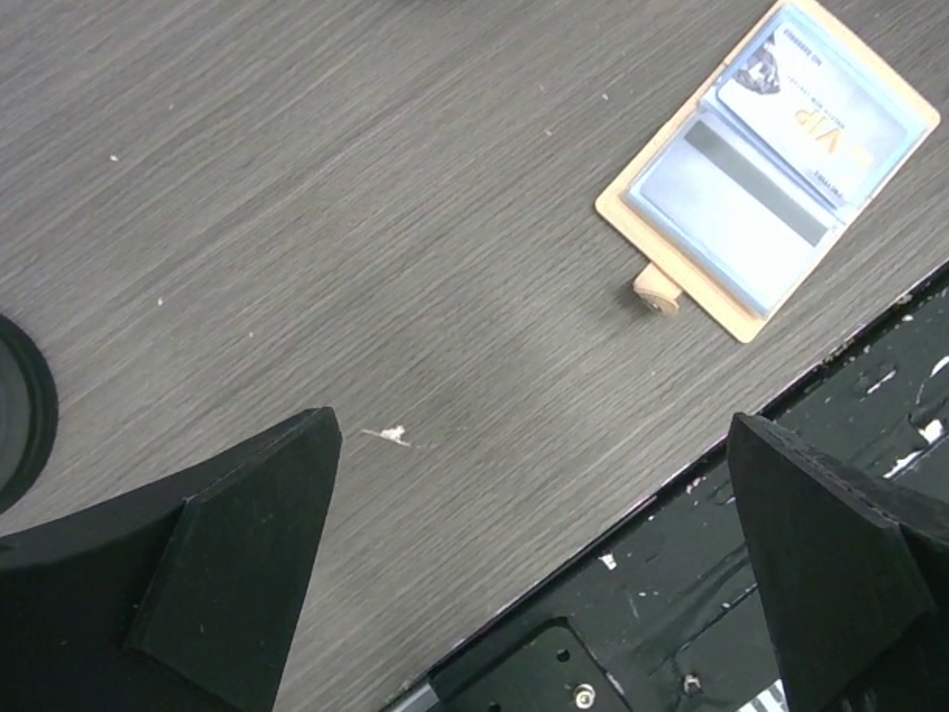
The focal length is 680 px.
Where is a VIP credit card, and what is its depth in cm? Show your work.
Pixel: (820, 105)
Endpoints: (750, 46), (890, 172)
Apparent size = sqrt((890 - 750)^2 + (172 - 46)^2) = 188 px
Actual size ≈ 9.5 cm
Distance from the camera = focal length * actual size / apparent size = 680 * 9.5 / 188 = 34.4 cm
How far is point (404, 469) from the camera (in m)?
0.322
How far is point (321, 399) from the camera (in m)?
0.321
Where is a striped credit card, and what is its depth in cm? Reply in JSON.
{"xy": [733, 198], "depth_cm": 33.2}
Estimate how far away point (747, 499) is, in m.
0.136
